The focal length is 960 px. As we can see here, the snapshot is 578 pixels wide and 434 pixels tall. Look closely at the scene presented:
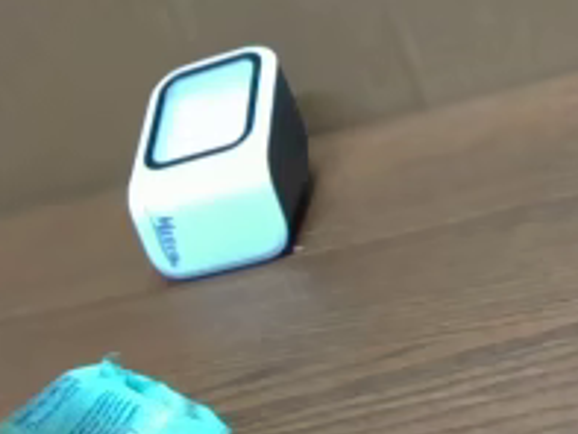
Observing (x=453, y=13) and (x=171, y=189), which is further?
(x=453, y=13)

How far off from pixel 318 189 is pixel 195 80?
10.2 cm

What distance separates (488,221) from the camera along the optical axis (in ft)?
1.598

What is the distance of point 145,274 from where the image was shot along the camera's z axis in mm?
597

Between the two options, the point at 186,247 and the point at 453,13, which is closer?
the point at 186,247

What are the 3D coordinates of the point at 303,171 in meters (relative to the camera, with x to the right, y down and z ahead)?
(0.010, -0.029, 0.590)

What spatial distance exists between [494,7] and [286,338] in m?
0.265

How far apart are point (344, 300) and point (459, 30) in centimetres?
22.6

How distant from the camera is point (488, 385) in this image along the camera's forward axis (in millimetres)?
383

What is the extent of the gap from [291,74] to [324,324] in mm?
247

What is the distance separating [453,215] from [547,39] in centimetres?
16.3

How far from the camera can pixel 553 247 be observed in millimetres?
446

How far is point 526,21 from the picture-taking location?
59.4 cm

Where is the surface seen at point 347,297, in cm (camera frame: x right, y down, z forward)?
(3.0, 4.0, 48.0)

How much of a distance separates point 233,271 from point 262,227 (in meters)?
0.039

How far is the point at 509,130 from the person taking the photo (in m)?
0.566

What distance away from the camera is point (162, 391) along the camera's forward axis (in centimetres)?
26.0

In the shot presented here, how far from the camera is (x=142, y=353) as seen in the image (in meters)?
0.516

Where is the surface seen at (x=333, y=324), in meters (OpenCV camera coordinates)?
(0.022, 0.051, 0.465)

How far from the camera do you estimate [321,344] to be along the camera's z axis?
1.492ft
